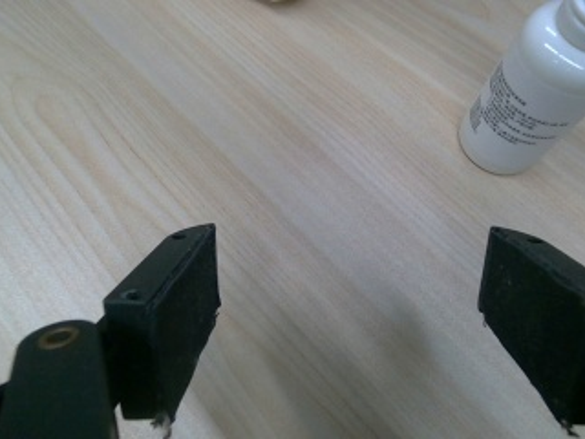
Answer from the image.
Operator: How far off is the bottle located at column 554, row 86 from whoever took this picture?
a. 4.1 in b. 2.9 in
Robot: a.
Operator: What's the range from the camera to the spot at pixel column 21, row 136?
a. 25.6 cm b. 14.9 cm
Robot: b.
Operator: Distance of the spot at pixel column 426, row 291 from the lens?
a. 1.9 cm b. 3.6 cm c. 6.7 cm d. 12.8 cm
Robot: d.
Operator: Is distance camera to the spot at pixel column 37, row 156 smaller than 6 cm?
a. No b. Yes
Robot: a.
